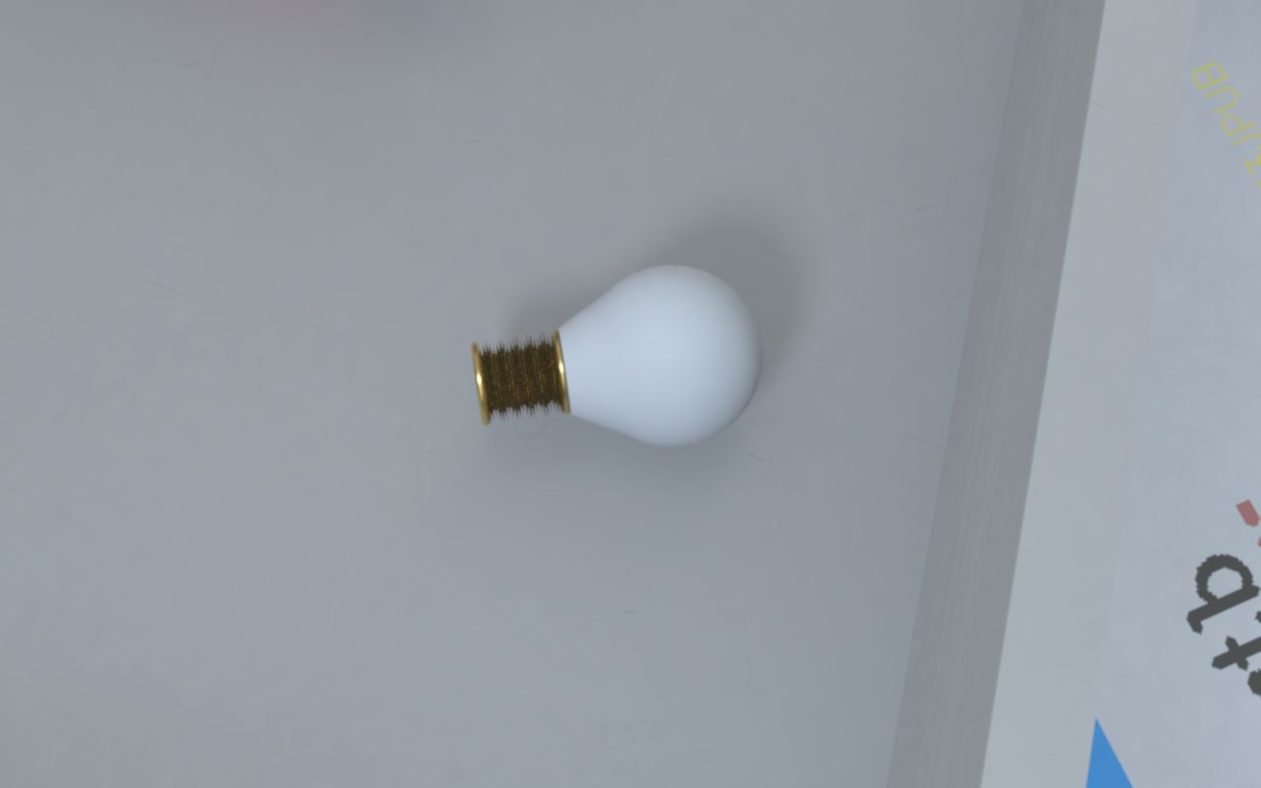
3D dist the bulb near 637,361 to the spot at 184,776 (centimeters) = 9.5
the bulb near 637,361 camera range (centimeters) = 32.5
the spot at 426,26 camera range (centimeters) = 37.7
